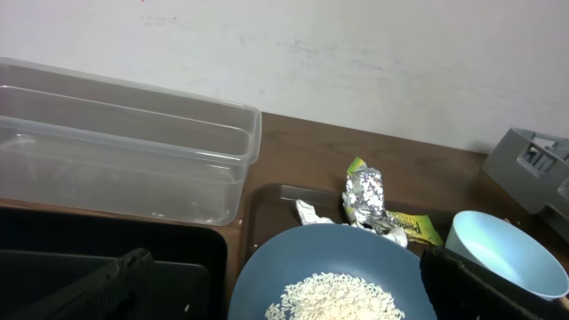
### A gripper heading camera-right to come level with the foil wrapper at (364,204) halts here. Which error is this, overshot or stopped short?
stopped short

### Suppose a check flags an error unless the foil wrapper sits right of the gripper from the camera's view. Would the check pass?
yes

